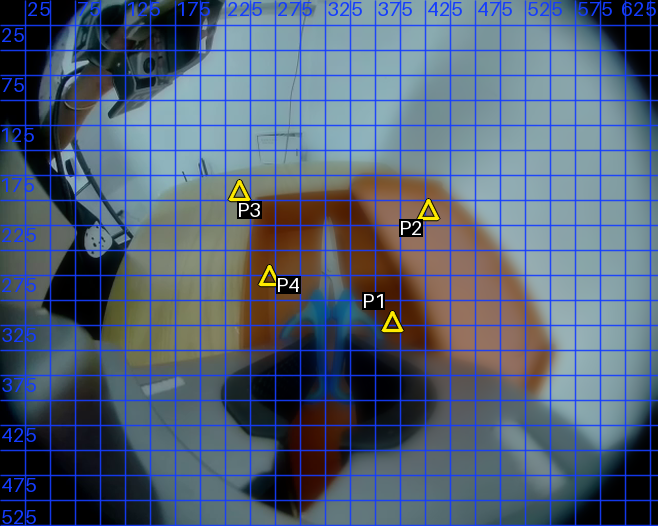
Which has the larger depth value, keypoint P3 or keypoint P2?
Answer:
Keypoint P3
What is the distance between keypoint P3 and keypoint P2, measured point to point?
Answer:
Approximately 12.2 inches
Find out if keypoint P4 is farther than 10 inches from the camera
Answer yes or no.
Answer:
No
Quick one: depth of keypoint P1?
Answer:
Approximately 5.6 inches
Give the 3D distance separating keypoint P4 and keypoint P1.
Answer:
Approximately 5.3 inches
